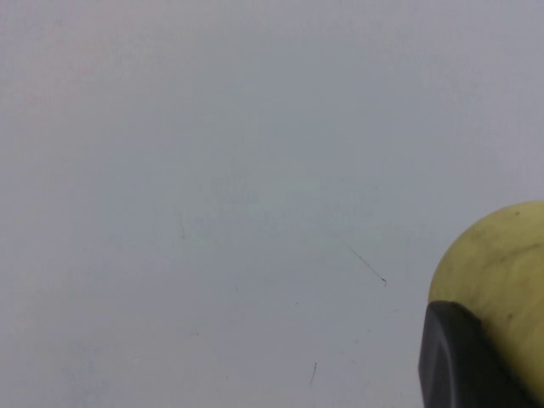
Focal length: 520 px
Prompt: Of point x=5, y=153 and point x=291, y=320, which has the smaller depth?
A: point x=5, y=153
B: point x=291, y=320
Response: A

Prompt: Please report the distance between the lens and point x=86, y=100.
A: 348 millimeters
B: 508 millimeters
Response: B

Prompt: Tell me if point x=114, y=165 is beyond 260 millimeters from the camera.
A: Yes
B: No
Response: A

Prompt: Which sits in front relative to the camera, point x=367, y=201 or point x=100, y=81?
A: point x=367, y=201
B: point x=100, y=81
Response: B

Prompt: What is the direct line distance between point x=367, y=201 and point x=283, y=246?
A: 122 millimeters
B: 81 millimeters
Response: A

